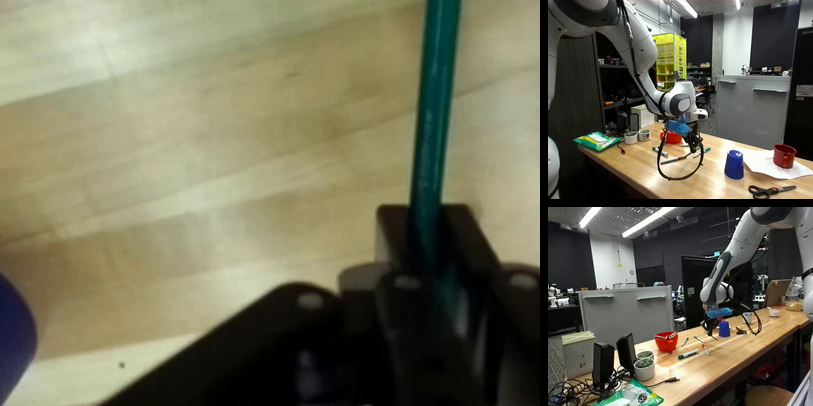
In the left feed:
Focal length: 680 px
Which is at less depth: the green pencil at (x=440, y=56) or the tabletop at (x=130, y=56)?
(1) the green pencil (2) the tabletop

1

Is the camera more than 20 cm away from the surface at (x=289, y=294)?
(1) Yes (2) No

2

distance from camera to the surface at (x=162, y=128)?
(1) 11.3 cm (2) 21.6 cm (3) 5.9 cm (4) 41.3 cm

2

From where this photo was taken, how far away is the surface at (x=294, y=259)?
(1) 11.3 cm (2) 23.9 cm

2

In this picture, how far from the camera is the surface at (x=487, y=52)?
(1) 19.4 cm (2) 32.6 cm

1

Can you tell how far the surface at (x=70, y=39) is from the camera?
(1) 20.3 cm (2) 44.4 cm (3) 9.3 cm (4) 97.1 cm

1

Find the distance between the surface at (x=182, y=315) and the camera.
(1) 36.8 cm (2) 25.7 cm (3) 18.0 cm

2

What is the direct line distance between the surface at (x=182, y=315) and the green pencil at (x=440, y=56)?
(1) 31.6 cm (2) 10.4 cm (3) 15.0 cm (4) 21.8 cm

3

